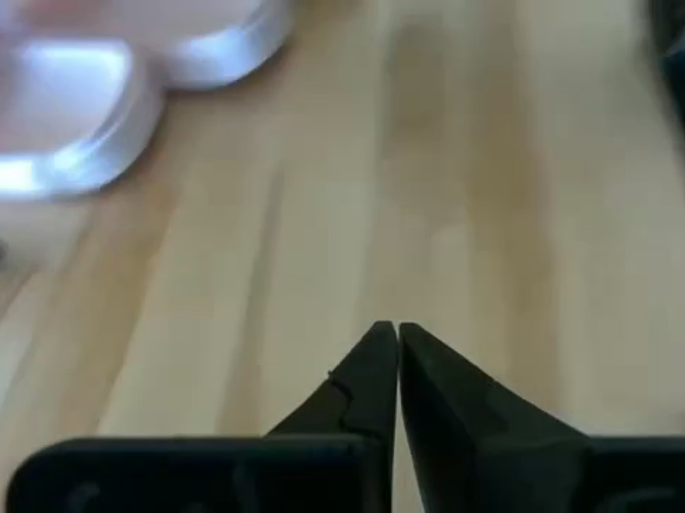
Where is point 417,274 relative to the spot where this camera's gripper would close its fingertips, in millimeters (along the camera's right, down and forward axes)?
(17, -13, 75)

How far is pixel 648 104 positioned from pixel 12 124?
1.032 feet

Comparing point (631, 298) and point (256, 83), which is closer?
point (631, 298)

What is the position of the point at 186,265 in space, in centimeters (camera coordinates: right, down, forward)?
(-6.5, 0.4, 19.5)

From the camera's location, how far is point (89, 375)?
0.18 meters

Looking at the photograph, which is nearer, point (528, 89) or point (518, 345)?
point (518, 345)

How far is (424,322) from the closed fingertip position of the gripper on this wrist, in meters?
0.07

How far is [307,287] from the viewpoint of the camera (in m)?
0.18

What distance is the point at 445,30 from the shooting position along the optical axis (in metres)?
0.25

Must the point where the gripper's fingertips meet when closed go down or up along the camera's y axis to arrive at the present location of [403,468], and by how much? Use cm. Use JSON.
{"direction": "down", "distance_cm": 4.9}

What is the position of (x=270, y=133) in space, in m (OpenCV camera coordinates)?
(-0.035, -0.060, 0.225)

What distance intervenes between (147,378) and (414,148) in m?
0.15

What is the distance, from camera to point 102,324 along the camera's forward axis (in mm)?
186

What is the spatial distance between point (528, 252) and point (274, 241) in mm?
104

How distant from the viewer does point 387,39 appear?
25.0 cm

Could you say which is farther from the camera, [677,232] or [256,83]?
[256,83]

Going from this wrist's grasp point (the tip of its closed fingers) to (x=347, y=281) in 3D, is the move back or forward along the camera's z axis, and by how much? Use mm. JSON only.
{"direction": "forward", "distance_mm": 76}

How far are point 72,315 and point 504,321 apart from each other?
0.17 meters

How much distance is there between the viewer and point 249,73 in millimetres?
246

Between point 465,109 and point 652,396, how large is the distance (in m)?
0.15

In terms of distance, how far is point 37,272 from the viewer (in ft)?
0.66

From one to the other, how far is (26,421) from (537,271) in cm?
20.0

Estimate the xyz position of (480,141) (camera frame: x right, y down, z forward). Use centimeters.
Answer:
(6.4, -5.3, 21.2)

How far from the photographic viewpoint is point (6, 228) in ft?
0.70

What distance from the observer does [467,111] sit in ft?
0.73
